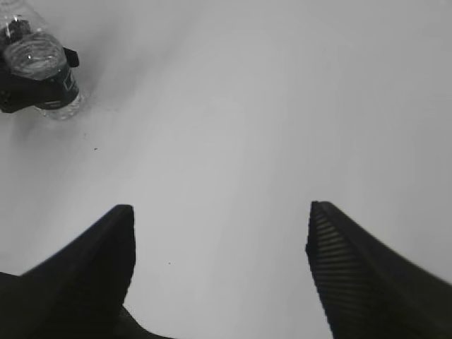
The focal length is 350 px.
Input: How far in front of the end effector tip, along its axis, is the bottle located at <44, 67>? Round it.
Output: roughly 30 cm
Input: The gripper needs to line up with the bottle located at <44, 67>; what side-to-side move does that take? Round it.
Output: 19 cm to the left
